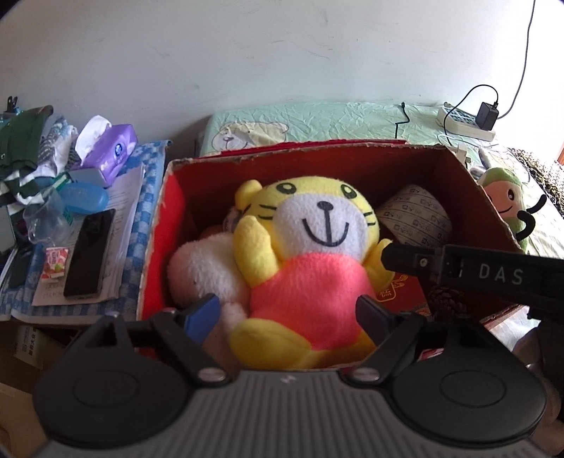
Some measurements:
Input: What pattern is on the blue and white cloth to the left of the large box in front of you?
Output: Checkered
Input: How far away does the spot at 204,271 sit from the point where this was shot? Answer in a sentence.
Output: That's 167 millimetres.
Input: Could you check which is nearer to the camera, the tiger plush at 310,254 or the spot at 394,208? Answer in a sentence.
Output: The tiger plush at 310,254 sits closer.
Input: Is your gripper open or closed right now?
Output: Open
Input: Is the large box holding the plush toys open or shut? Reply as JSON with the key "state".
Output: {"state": "open"}
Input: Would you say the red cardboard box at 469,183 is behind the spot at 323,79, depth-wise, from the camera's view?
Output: no
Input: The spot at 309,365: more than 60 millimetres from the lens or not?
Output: yes
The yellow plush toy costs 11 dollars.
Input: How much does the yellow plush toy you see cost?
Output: 11 dollars
